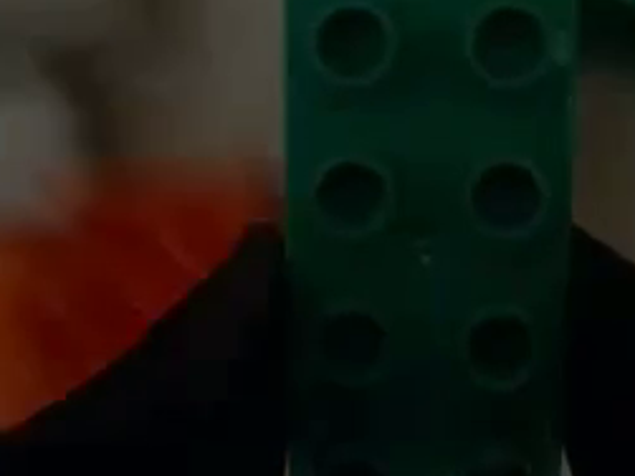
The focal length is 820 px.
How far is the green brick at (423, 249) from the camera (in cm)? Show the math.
True size ≈ 3.0 cm
Endpoints: (289, 249), (565, 249)
Size in pixels = 565 - 289 = 276 px
Distance from the camera = focal length · true size / size in pixels = 820 · 3.0 / 276 = 8.9 cm
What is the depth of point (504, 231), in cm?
8.8
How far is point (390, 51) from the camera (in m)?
0.088
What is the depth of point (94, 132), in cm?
13.8
